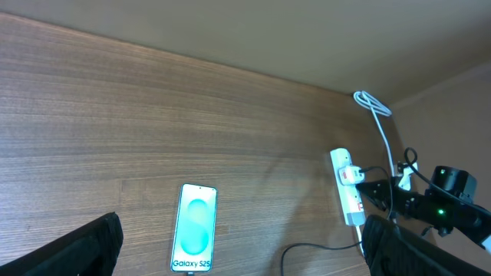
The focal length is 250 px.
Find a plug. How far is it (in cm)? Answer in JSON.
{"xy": [351, 177], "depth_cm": 62.8}
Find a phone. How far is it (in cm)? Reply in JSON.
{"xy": [192, 259], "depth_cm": 41.6}
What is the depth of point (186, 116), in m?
0.509
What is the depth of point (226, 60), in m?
0.601
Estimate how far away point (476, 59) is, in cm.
72.9
